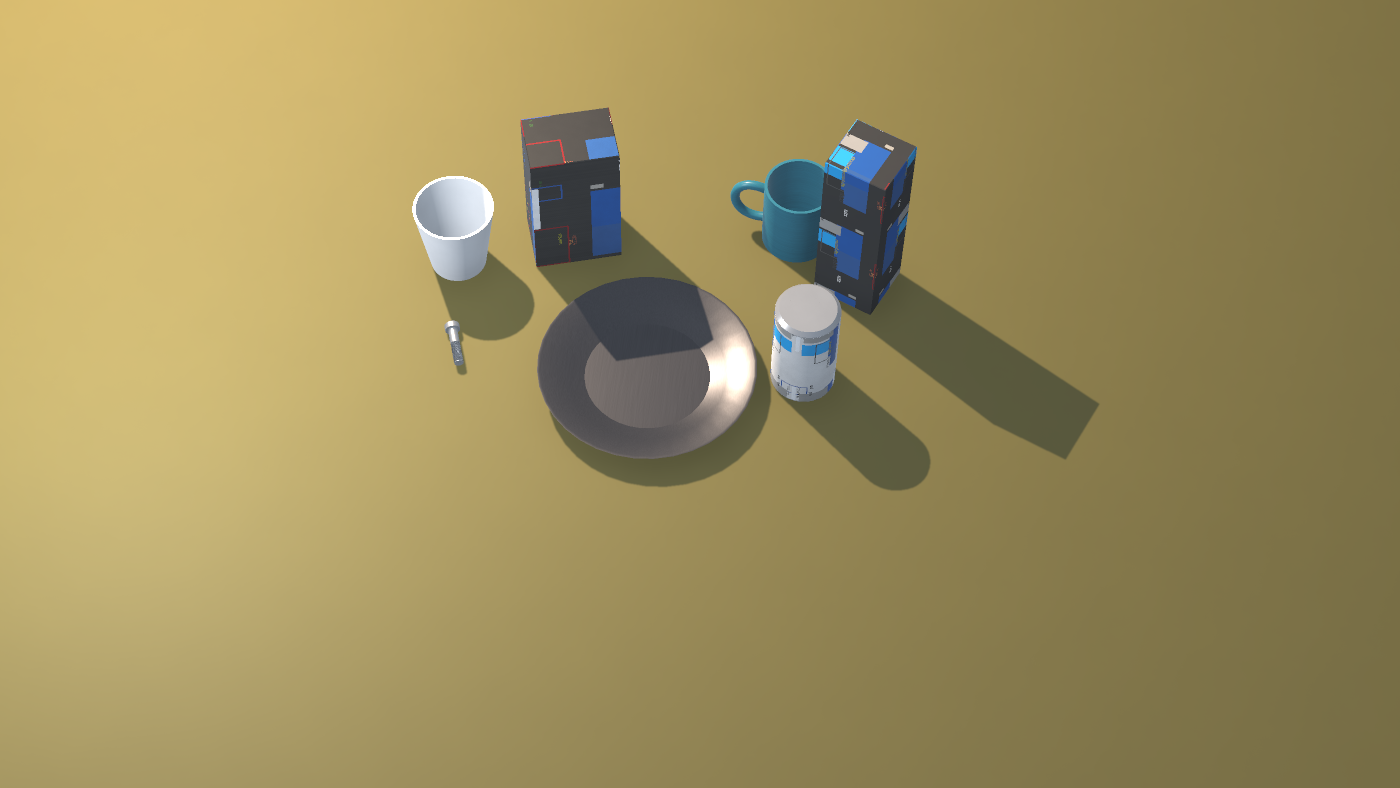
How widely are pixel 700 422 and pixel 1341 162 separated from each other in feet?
2.587

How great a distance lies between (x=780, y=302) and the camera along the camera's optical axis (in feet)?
8.075

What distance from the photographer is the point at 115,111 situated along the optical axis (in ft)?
8.997

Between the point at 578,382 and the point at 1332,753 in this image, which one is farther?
the point at 578,382

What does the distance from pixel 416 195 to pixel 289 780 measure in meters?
0.631

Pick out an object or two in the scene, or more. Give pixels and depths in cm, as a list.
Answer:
- plate (647,367): 255.8 cm
- can (805,342): 245.0 cm

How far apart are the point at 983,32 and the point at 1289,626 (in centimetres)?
80.2

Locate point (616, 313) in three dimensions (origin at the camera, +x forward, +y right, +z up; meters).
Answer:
(2.589, -0.087, 0.084)

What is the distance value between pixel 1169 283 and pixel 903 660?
543mm

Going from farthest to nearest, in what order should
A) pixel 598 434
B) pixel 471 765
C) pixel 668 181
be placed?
1. pixel 668 181
2. pixel 598 434
3. pixel 471 765

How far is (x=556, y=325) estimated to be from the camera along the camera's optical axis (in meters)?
2.565

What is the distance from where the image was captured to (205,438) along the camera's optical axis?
2507 millimetres

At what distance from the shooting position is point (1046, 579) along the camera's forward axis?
2.431m

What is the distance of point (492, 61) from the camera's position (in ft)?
9.156

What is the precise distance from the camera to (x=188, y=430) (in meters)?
2.512

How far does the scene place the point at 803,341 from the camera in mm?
2449

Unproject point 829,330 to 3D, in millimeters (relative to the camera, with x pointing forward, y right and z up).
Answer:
(2447, 128, 63)
